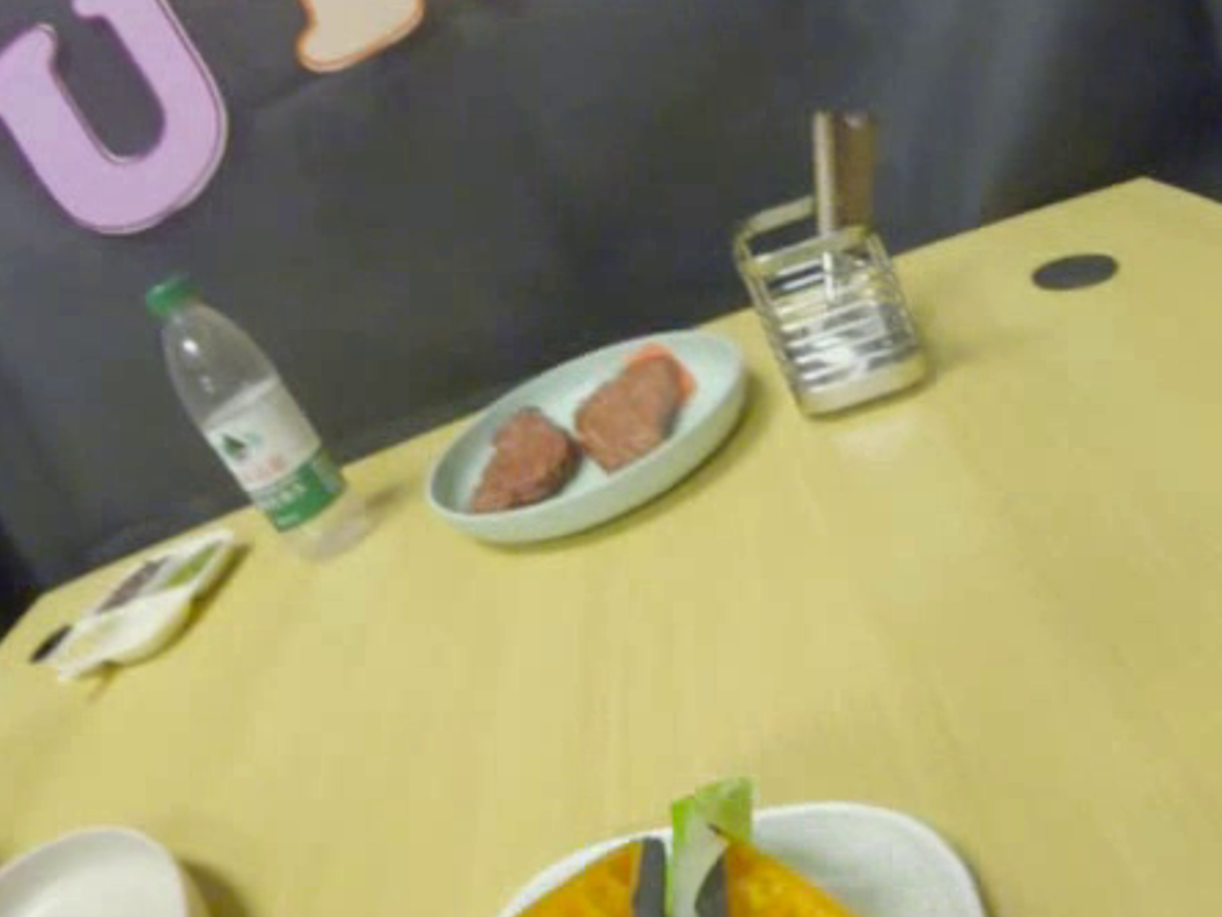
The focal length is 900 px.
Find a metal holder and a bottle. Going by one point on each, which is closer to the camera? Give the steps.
Metal holder: at (833, 303), depth ≈ 47.3 cm
Bottle: at (251, 413), depth ≈ 55.1 cm
Compare the depths: 47.3 < 55.1
Answer: metal holder
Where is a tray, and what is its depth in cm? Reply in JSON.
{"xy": [899, 874], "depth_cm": 22.2}
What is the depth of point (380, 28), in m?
0.672
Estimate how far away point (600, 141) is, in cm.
74.0
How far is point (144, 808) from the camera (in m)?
0.403
